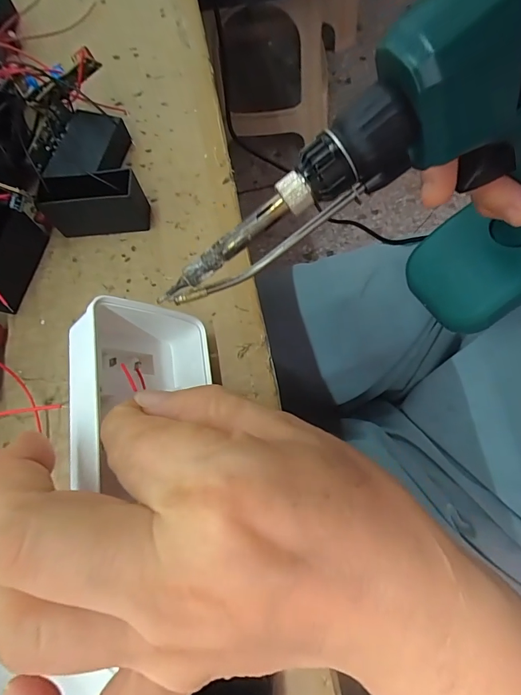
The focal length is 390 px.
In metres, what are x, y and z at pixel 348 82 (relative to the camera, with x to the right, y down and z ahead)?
(0.288, -0.863, 1.265)

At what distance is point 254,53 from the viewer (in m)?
1.056

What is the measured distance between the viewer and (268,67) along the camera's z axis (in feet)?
3.593

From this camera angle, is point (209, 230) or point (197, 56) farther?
point (197, 56)

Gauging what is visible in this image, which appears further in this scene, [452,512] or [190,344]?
[452,512]

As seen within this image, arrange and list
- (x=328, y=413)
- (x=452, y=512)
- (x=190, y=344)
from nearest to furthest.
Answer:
(x=190, y=344) → (x=452, y=512) → (x=328, y=413)

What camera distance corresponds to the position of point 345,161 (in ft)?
0.396

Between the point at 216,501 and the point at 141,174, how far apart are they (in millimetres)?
205

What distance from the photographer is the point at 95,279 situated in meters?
0.210

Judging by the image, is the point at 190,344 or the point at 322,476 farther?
the point at 190,344

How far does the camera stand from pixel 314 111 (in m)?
1.075

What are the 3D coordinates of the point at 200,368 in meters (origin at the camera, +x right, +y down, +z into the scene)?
(-0.028, 0.010, 0.182)

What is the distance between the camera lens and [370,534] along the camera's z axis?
0.328 feet

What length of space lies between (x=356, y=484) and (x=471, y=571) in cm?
4.7

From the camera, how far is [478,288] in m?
0.232

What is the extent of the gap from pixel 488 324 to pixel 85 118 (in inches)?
10.55

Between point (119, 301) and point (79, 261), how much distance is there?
0.269 feet

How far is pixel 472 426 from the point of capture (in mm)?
313

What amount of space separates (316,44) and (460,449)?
99.6 centimetres

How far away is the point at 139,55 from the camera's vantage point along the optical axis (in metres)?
0.257

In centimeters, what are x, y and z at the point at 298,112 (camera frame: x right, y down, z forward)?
(10.1, -63.5, 104.9)

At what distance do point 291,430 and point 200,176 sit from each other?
0.550 ft

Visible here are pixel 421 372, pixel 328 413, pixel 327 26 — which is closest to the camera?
pixel 421 372
